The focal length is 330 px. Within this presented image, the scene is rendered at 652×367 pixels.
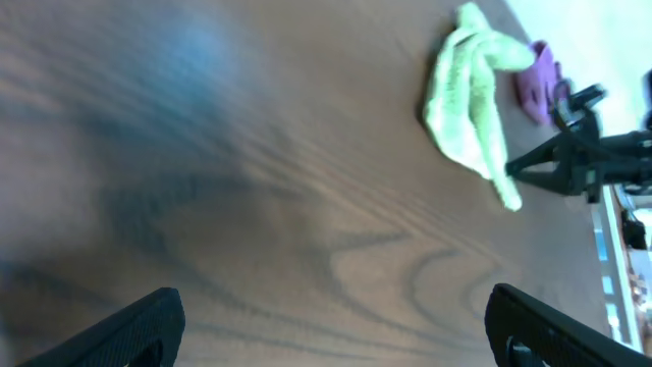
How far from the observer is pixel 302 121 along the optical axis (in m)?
0.22

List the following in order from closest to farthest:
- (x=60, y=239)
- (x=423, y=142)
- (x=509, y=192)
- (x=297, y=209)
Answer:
(x=60, y=239), (x=297, y=209), (x=423, y=142), (x=509, y=192)

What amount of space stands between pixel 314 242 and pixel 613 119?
1.18m

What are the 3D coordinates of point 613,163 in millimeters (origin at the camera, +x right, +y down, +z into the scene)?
(310, -23, 356)

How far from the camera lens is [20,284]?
0.12m

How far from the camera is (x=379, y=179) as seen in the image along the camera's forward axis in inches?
10.45

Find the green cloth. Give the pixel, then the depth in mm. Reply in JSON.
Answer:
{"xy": [469, 97], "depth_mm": 388}

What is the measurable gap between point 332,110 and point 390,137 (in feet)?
0.23

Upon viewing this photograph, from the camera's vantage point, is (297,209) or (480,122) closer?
(297,209)

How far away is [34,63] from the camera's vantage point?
0.13 meters

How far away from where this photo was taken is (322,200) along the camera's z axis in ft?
0.72

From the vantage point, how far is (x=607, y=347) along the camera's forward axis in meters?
0.06

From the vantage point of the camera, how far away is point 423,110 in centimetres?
33.1

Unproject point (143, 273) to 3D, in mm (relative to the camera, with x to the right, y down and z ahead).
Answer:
(-81, 39, 143)

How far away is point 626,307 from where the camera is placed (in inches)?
37.90

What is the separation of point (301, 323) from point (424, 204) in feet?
0.54

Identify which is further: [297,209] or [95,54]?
[297,209]

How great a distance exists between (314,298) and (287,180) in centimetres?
7.4
